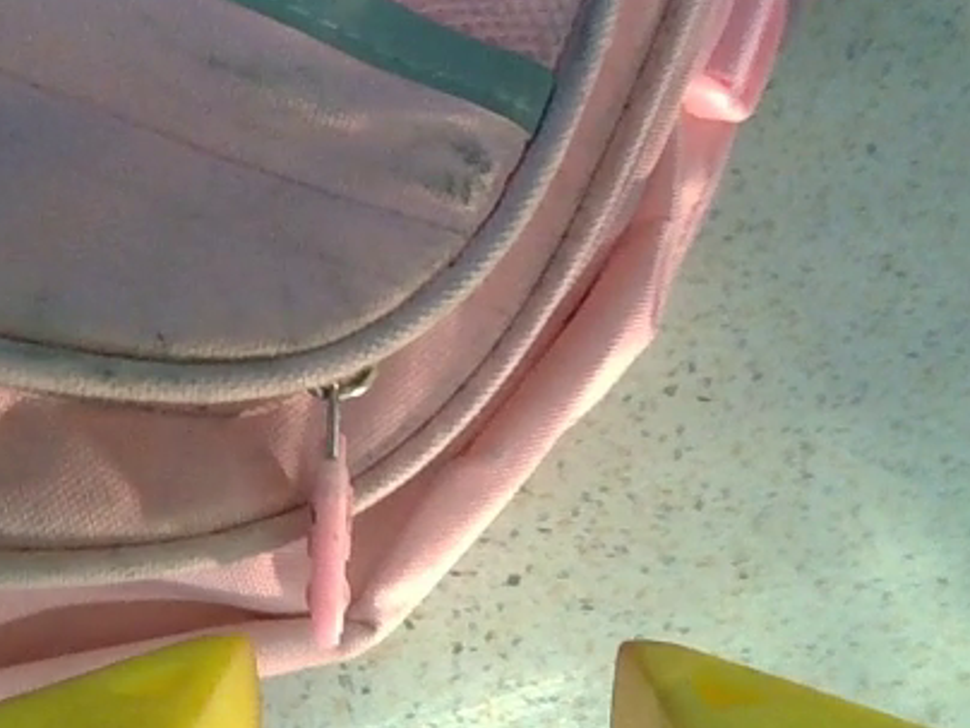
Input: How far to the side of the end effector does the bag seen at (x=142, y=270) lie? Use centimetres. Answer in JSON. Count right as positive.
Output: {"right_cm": -3.2}
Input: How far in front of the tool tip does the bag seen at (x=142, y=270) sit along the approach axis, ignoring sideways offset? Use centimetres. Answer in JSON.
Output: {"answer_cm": 2.6}
